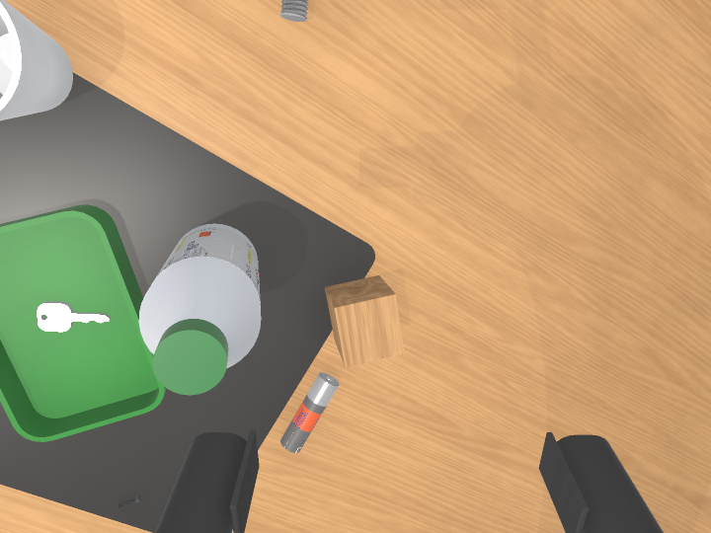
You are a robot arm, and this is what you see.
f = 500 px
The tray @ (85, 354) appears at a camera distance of 35.7 cm.
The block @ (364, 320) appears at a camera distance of 34.5 cm.
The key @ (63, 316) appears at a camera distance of 34.4 cm.
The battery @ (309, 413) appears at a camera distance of 39.0 cm.
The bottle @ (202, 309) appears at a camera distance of 22.8 cm.
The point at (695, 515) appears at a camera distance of 53.4 cm.
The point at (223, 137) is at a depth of 34.1 cm.
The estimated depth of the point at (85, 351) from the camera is 35.6 cm.
